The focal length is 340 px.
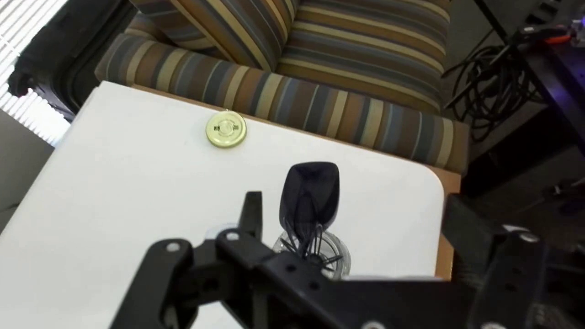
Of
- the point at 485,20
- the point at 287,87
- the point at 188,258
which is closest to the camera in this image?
the point at 188,258

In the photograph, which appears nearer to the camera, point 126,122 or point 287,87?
point 126,122

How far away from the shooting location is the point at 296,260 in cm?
9.5

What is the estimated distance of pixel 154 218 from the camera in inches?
19.92

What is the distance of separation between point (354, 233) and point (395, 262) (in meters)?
0.070

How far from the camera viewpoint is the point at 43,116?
0.984 meters

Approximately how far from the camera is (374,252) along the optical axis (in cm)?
49.4

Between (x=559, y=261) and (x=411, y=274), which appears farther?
(x=411, y=274)

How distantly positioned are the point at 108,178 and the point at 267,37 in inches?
19.71

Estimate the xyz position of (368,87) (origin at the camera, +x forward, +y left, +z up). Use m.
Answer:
(0.902, -0.204, 0.211)

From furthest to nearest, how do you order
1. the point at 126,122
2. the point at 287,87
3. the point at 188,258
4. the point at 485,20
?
the point at 485,20, the point at 287,87, the point at 126,122, the point at 188,258

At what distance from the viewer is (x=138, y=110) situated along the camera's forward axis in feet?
1.902

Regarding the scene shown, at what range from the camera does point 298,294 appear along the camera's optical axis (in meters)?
0.081

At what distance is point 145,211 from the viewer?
1.672ft

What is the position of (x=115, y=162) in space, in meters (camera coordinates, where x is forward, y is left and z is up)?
(0.541, 0.285, 0.006)

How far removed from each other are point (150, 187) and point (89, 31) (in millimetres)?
645

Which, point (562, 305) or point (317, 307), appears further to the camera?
point (562, 305)

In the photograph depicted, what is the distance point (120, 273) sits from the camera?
1.551 ft

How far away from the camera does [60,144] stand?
0.555 metres

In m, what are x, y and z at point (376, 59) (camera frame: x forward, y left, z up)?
(0.938, -0.235, 0.298)

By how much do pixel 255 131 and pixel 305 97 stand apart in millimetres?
150

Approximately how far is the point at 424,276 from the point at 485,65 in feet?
1.393

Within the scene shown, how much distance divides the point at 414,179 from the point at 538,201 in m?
0.992
